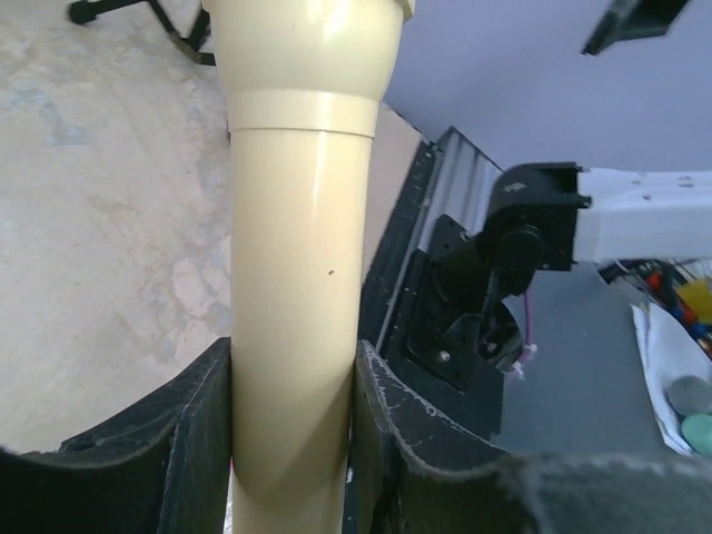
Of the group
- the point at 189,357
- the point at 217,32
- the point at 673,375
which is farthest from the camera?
the point at 673,375

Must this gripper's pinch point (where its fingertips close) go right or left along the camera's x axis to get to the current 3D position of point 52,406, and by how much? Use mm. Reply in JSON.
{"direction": "left", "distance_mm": 138}

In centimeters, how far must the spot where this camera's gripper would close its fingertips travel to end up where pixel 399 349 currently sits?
26.3

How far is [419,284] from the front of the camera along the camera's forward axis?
45.7 centimetres

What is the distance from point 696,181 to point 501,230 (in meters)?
0.133

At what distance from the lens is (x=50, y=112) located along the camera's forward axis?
319 millimetres

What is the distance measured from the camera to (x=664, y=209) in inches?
13.55

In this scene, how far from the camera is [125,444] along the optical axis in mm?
68

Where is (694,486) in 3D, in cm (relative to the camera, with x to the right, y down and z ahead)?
(2.2, 1.5, 3.3)

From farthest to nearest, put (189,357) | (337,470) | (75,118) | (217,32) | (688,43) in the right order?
(688,43)
(75,118)
(189,357)
(337,470)
(217,32)

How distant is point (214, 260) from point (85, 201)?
3.67 inches

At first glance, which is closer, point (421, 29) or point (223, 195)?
point (223, 195)

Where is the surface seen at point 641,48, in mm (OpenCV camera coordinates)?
(317, -244, 558)

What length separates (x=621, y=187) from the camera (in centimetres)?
36.1

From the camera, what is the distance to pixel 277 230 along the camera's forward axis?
0.348 feet

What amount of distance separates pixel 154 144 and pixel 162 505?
13.74 inches

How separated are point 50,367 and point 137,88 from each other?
0.799 feet

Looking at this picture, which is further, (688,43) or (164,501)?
(688,43)

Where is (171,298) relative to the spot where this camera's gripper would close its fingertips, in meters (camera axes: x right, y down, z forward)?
(-0.102, -0.004, 0.158)

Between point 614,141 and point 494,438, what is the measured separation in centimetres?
42.8

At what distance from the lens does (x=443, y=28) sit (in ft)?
1.952

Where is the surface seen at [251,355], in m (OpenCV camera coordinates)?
(-0.025, 0.021, 0.113)

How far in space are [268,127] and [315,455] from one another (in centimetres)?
7.9

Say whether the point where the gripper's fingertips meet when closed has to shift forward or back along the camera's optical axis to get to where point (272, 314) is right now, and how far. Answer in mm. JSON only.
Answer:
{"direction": "back", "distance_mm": 37}

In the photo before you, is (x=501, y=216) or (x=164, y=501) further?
(x=501, y=216)

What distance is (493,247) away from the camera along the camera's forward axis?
394 mm

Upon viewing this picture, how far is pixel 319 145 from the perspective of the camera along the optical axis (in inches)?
4.07
